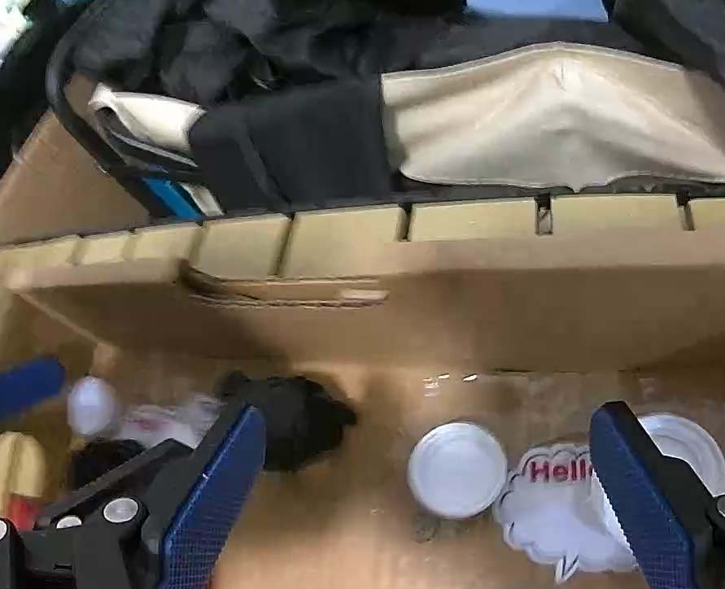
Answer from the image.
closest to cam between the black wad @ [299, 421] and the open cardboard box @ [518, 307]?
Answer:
The open cardboard box is in front.
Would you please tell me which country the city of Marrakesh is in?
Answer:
Morocco
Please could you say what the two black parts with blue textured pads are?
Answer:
The gripper's fingers
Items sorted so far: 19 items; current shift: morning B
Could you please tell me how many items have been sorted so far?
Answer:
19 items
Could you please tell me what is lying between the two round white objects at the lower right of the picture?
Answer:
It is a white, cloud-shaped speech bubble sign with red lettering.
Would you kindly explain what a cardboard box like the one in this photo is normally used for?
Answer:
It is normally used for storing, packing or carrying things.
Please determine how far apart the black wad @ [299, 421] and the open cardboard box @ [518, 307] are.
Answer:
Looks like 3.2 in.
